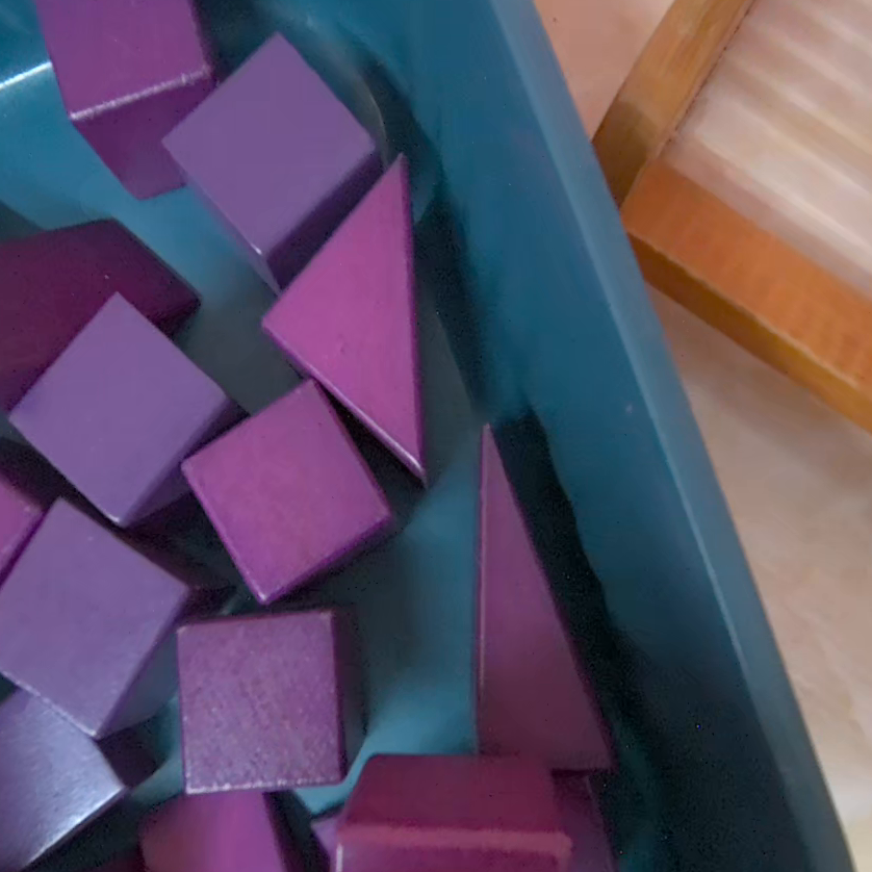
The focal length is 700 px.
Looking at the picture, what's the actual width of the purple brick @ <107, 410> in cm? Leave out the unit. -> 3.0
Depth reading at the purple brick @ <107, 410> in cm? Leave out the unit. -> 13.1
